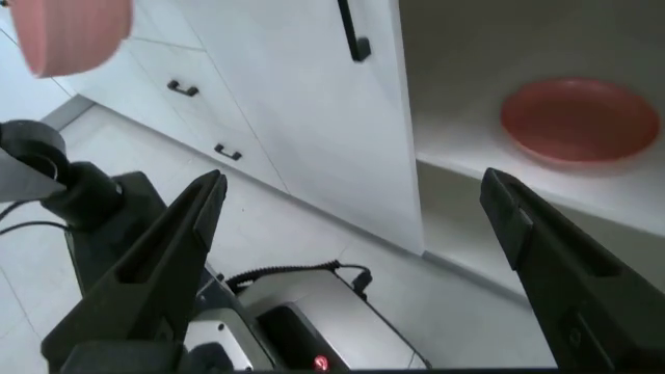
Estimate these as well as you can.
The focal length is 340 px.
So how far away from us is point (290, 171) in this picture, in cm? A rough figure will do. Depth: 76 cm.
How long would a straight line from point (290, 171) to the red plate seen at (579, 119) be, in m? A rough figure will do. About 0.52 m.
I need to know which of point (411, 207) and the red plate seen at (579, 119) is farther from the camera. Point (411, 207) is the more distant one.
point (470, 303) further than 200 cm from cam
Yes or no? No.
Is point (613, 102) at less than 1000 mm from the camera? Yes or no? Yes.
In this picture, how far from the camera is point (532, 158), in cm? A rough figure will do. 41 cm from the camera.
